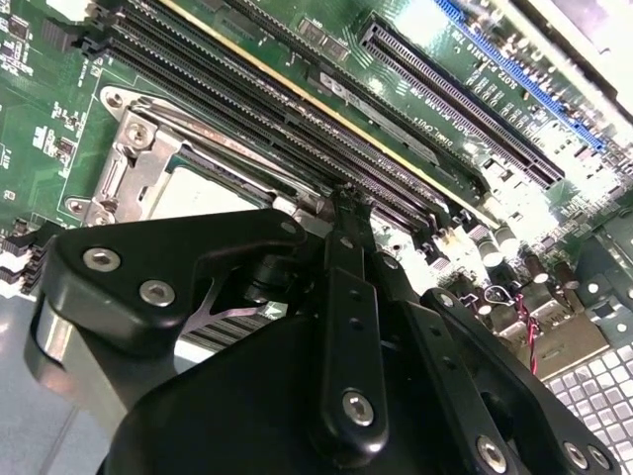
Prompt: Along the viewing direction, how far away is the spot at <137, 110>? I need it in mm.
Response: 136

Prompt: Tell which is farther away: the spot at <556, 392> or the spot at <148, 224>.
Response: spot at <556, 392>

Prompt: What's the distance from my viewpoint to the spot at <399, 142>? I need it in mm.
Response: 120

